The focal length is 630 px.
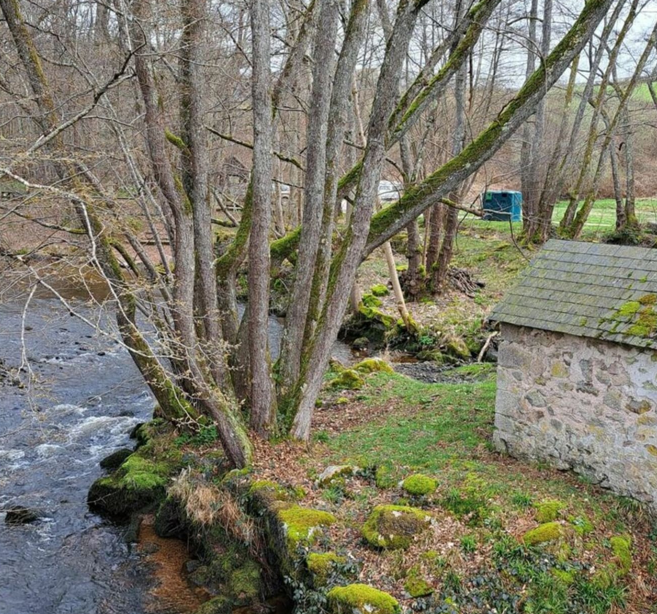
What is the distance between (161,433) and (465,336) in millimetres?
8503

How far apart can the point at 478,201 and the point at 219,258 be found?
17693mm

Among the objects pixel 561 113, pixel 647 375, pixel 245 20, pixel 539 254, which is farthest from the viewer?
pixel 561 113

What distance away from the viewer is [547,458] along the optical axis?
7679 mm

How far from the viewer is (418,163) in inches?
531

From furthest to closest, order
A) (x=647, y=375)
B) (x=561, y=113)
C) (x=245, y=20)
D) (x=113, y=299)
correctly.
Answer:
1. (x=561, y=113)
2. (x=245, y=20)
3. (x=647, y=375)
4. (x=113, y=299)

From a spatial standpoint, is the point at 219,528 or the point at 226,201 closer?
the point at 219,528

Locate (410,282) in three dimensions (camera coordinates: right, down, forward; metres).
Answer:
(2.42, -0.70, 18.54)

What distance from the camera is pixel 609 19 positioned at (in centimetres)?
1602

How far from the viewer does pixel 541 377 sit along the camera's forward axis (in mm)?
7631

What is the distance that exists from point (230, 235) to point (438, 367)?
1162 cm

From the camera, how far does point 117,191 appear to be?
10.5m

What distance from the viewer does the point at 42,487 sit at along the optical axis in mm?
9355

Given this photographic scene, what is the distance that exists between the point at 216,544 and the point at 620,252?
615 cm

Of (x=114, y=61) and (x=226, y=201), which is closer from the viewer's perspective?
(x=114, y=61)

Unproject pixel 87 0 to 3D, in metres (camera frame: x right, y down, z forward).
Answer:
(-3.67, -4.65, 9.60)

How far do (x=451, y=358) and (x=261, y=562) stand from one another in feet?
29.3

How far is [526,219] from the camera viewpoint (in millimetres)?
19470

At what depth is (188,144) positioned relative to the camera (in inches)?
333

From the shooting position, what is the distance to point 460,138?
1561 centimetres

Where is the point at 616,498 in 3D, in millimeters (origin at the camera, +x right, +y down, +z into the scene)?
(3204, 2136, 6958)

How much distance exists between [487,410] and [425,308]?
315 inches

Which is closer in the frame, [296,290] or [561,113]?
[296,290]
